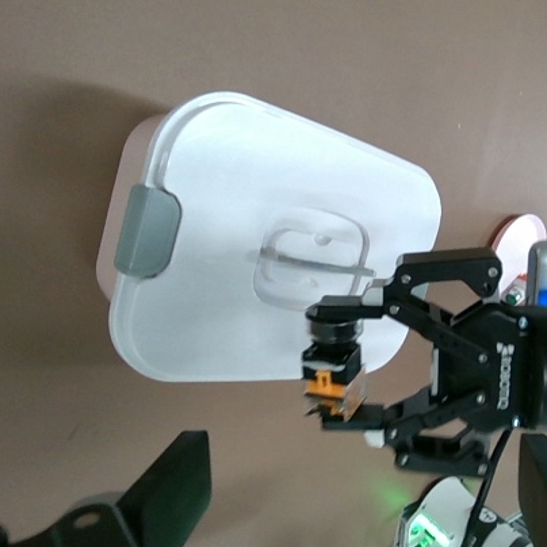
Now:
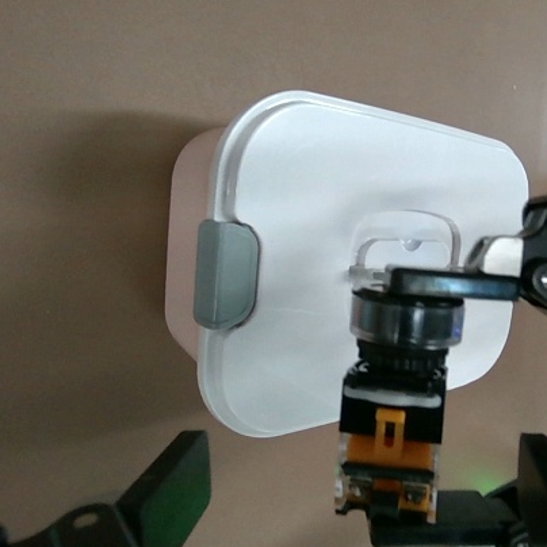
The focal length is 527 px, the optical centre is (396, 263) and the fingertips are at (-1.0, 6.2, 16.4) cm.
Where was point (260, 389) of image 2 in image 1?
[163, 335]
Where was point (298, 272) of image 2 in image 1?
[214, 243]
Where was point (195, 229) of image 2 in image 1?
[128, 191]
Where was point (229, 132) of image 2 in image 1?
[169, 116]
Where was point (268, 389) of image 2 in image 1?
[170, 336]
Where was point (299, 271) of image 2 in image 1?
[215, 242]
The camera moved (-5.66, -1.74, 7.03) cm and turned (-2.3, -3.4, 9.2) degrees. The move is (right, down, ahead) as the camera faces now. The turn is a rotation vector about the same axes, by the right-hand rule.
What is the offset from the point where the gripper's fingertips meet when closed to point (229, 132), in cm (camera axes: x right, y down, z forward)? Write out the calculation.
Match in image 1: (169, 116)
Lens distortion: small
With the camera's turn undone = (169, 116) rotated by (2.3, 3.4, -9.2) degrees = (181, 132)
Disparity in x = 181 - 229 = -48 px
Pixels from centre = 181 - 396 = -215 px
Depth = (focal length * move right - pixels from centre * move ahead) / disparity = (527 * (-5.66) - (-215) * 7.03) / (-48) = (-2982.82 - (-1511.45)) / (-48) = -1471.37 / (-48) = 30.7 cm
Right of the camera = (x - centre x) * depth / focal length = (229 - 396) * 30.7 / 527 = -9.7 cm
Down from the camera = (y - centre y) * depth / focal length = (132 - 263) * 30.7 / 527 = -7.6 cm
From the fingertips = (right, down, depth) - fingertips = (-9.7, -7.6, 30.7) - (-1.0, 6.2, 16.4) = (-8.7, -13.8, 14.3) cm
Between the fingers? no
